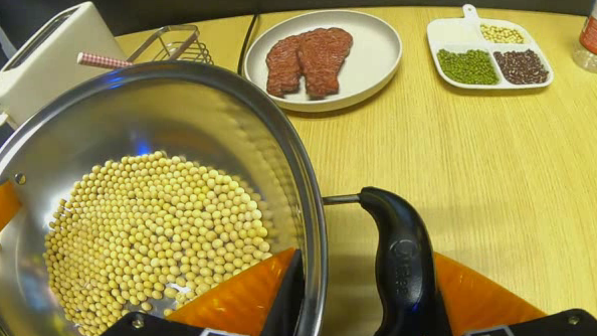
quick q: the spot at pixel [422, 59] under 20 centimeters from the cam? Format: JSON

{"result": false}

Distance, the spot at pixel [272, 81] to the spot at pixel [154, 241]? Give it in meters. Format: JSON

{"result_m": 0.270}

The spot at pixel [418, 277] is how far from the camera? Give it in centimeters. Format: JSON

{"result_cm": 10.3}

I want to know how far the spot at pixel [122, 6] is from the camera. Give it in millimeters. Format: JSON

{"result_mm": 522}

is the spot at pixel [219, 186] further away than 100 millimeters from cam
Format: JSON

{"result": true}

